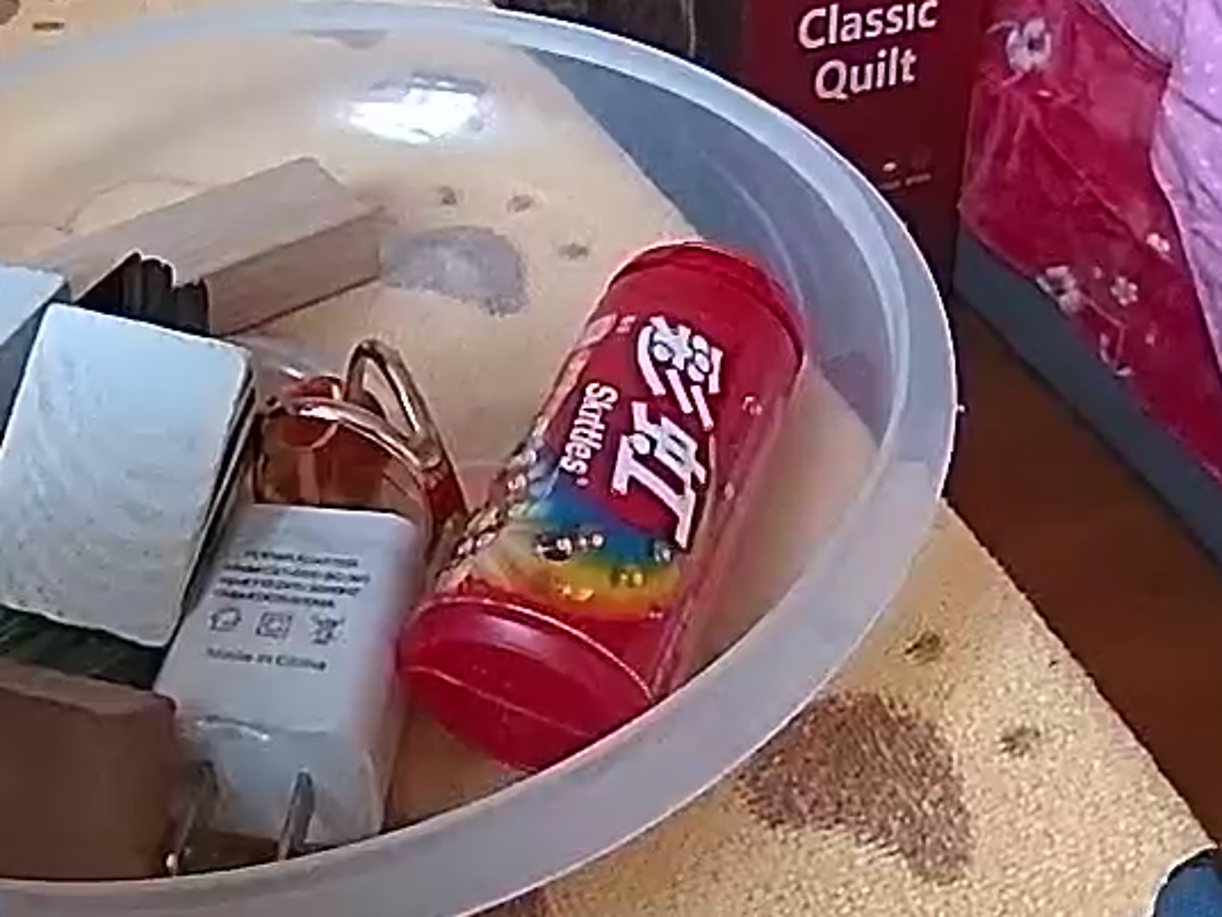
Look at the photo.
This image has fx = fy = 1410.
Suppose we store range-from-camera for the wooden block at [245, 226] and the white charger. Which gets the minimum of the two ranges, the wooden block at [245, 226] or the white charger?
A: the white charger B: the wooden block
A
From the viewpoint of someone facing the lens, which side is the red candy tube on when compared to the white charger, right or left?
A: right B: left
B
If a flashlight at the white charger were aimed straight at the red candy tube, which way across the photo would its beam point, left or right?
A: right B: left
A
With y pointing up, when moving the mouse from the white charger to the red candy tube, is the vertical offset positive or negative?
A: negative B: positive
B
